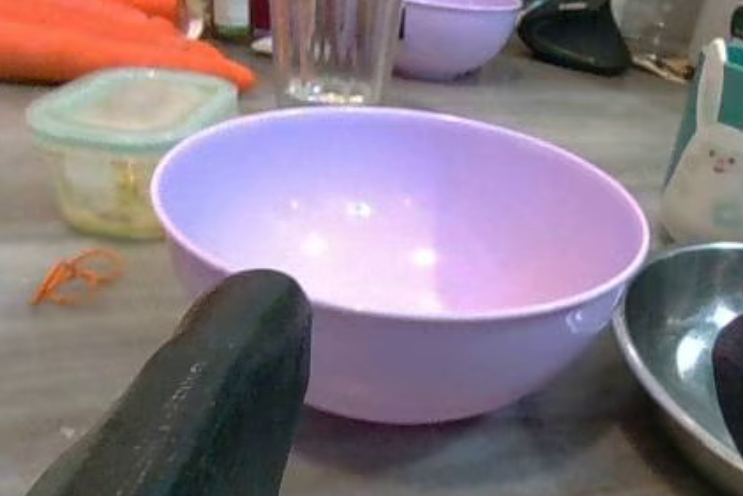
Determine whether the large lilac plastic bowl at 408,253 is wider than 5.7cm. Answer: Yes.
From this vantage point, how far off is the round steel dish at 682,322? (Unit: cm) Answer: 25.4
distance camera the large lilac plastic bowl at 408,253
(Unit: cm) Answer: 26.2
